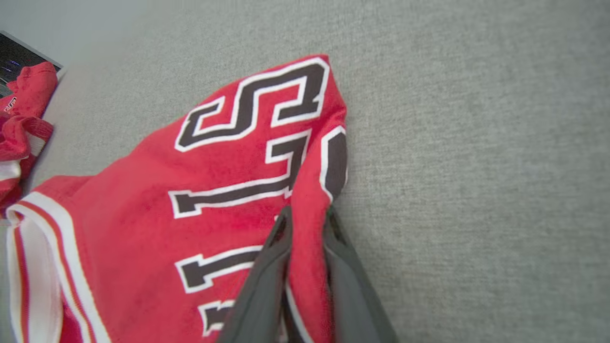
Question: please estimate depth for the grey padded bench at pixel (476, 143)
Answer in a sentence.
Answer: From the viewpoint of this photo, the grey padded bench at pixel (476, 143) is 8.7 centimetres away.

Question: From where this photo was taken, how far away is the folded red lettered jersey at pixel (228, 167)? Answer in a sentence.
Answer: From the lens, the folded red lettered jersey at pixel (228, 167) is about 9.2 centimetres away.

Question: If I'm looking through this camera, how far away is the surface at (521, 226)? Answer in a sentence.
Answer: The surface at (521, 226) has a depth from the camera of 7.6 centimetres.

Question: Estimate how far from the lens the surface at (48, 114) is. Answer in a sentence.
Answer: Along the camera's viewing axis, the surface at (48, 114) is 31.7 centimetres out.

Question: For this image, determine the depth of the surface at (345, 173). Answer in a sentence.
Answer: The surface at (345, 173) has a depth from the camera of 9.8 centimetres.

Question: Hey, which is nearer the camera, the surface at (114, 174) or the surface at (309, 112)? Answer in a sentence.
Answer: In the comparison between the surface at (114, 174) and the surface at (309, 112), the closer to the camera is the surface at (309, 112).

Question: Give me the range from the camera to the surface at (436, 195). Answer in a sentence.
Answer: The distance from the camera to the surface at (436, 195) is 8.8 centimetres.

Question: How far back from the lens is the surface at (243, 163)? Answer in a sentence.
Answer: The distance between the lens and the surface at (243, 163) is 9.2 centimetres.

